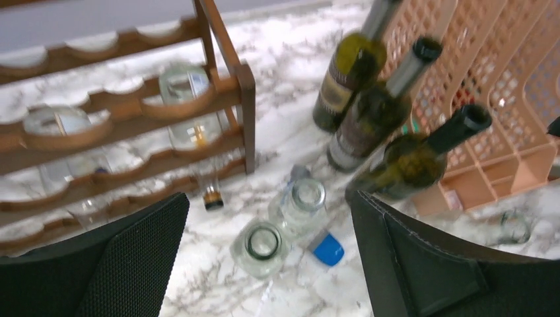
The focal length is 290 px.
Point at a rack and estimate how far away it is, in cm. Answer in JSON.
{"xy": [28, 150], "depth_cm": 23.8}
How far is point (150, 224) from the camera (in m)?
0.104
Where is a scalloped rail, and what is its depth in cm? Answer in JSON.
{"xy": [61, 227], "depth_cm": 41.8}
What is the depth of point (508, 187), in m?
0.501
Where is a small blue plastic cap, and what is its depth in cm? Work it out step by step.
Pixel: (329, 251)
Edges: (320, 242), (339, 261)
Size in pixels = √((339 - 320)² + (261 - 242)²) = 27 px
Physical size ≈ 4.2 cm
Depth = focal length · physical size / size in pixels = 290 · 4.2 / 27 = 45.1 cm
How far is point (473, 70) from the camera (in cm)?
52.4
